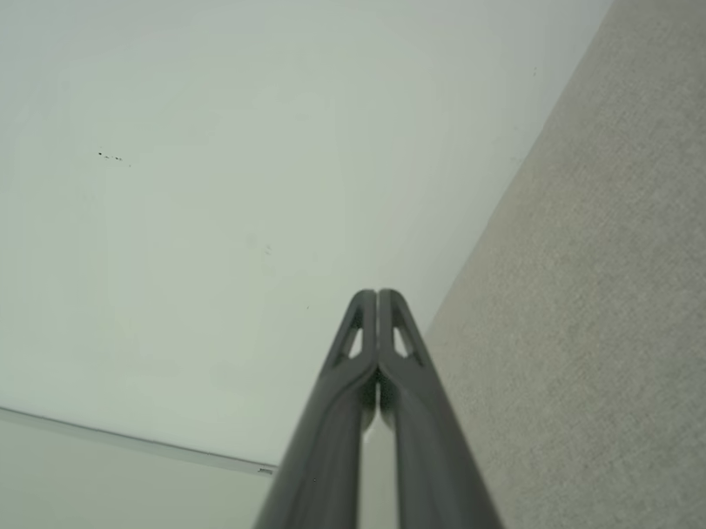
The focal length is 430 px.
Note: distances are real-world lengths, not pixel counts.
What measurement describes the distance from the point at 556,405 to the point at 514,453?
51 millimetres

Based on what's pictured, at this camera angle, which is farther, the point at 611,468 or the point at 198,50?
the point at 198,50

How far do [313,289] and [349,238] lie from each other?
121mm

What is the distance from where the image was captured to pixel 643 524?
6.40 inches

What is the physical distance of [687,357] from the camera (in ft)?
0.538

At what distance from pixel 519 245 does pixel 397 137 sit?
0.966 feet

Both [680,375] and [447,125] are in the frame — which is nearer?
[680,375]

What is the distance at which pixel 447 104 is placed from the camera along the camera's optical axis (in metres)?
0.548

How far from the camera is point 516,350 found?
0.296m

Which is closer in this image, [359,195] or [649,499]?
[649,499]

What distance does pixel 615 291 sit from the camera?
8.47 inches

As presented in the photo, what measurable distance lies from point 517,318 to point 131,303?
2.197 feet

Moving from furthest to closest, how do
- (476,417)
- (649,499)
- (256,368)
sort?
(256,368) > (476,417) > (649,499)

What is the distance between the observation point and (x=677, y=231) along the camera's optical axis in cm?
18.6

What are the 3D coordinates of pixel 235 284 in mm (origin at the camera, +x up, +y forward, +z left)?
(-33, 744, 202)

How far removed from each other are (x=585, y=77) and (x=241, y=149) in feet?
1.470

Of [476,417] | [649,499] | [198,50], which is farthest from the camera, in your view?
[198,50]

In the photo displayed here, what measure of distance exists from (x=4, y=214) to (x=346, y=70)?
22.20 inches

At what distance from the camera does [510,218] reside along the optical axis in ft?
1.237

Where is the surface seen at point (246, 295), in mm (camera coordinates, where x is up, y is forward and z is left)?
(-54, 755, 186)

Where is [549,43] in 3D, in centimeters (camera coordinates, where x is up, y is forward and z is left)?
(26.2, 49.2, -23.2)

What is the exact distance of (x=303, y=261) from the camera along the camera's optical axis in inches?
27.82

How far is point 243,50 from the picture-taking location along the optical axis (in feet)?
1.774
